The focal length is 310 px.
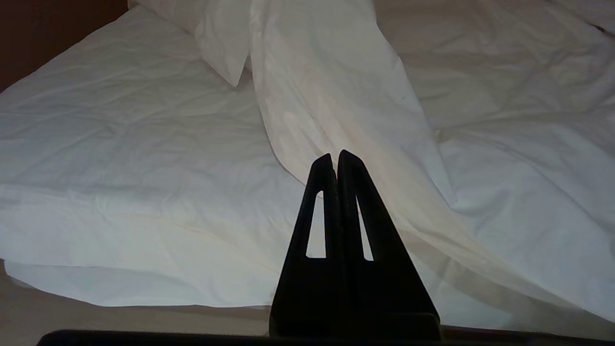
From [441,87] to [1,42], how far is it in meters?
1.75

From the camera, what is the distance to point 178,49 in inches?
29.54

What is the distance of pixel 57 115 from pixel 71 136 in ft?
0.27

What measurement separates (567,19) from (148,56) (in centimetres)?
95.3

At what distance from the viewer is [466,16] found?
2.441 feet

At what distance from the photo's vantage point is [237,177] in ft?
1.49

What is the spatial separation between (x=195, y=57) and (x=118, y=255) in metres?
0.46

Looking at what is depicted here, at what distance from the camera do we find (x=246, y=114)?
1.800 feet

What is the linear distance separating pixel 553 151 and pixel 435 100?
7.27 inches

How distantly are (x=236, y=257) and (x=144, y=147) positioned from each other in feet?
0.75

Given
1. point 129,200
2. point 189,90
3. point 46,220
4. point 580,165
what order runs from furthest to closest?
point 189,90
point 46,220
point 129,200
point 580,165

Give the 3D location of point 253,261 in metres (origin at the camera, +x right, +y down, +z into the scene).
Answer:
(-0.087, 0.129, 0.482)

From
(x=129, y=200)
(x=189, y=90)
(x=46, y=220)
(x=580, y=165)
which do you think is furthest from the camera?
(x=189, y=90)

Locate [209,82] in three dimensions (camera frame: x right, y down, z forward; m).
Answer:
(-0.204, -0.193, 0.635)

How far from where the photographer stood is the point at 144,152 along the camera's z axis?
48.6cm

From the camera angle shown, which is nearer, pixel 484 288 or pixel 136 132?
pixel 484 288

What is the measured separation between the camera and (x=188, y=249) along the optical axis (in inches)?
19.31

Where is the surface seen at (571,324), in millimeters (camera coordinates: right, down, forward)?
(397, 223, 475)

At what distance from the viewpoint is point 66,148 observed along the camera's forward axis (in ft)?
1.65

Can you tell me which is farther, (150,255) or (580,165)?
(150,255)

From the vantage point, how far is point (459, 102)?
49.6 cm

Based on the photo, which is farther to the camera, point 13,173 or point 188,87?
point 188,87

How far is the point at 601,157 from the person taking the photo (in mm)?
372
